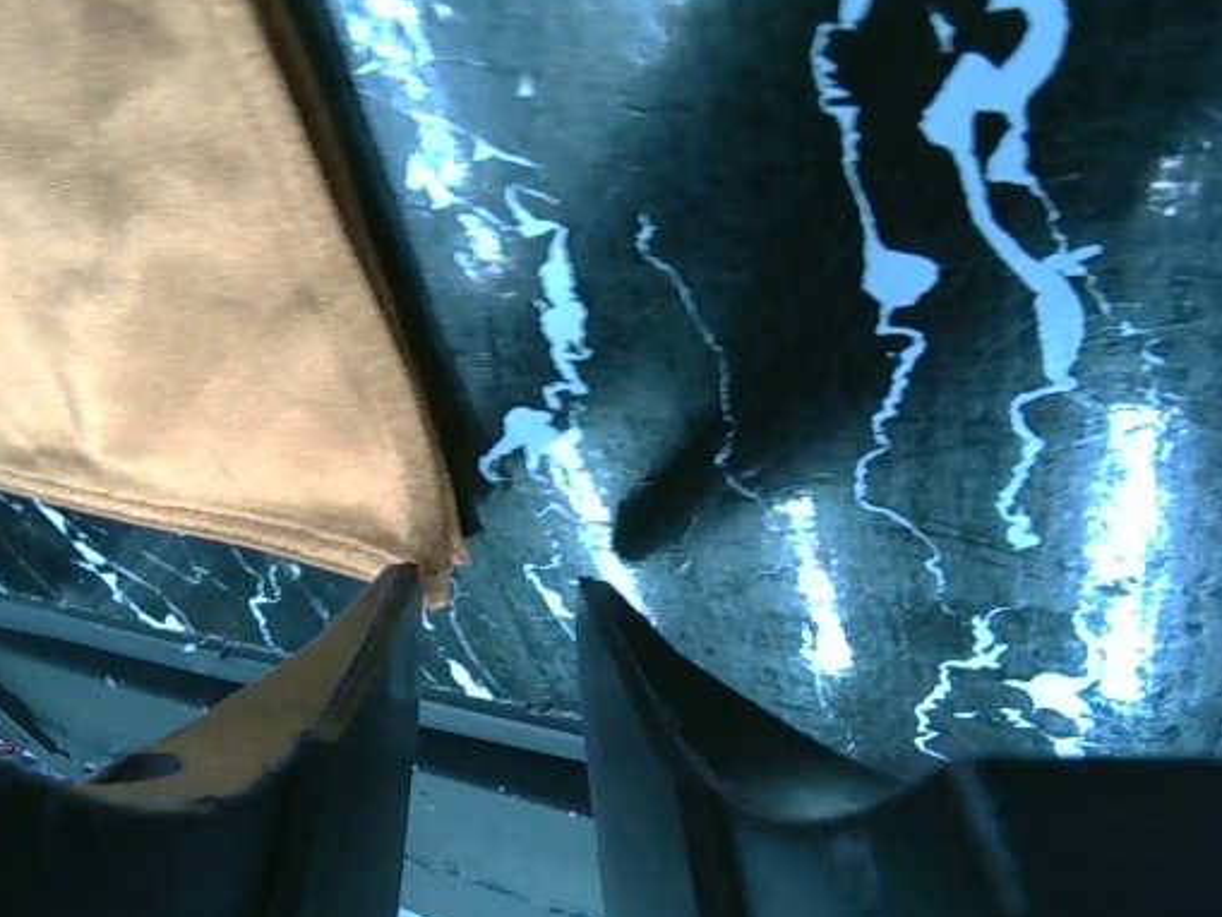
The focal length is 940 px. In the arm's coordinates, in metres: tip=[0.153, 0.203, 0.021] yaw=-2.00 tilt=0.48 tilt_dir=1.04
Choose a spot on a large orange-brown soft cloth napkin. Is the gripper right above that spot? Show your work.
Large orange-brown soft cloth napkin: at (42, 258)
Going straight down, the gripper lands at: (528, 540)
Offset right in the image ≈ -0.090 m
Offset up in the image ≈ 0.033 m
Image right, in the arm's axes = (cos(yaw), sin(yaw)) = (cos(-2.00), sin(-2.00)) = (-0.416, -0.909)
Image up, in the arm's axes = (-sin(yaw), cos(yaw)) = (0.909, -0.416)
Move = offset right × image right + offset up × image up = -0.090 × (-0.416, -0.909) + 0.033 × (0.909, -0.416) = (0.067, 0.068) m
Target = tip + move = (0.153, 0.203) + (0.067, 0.068) = (0.220, 0.271) m
Distance to move = √(0.067² + 0.068²) = 0.095 m
Lined up (within 0.02 m)? 0.095 ≥ 0.02, so no
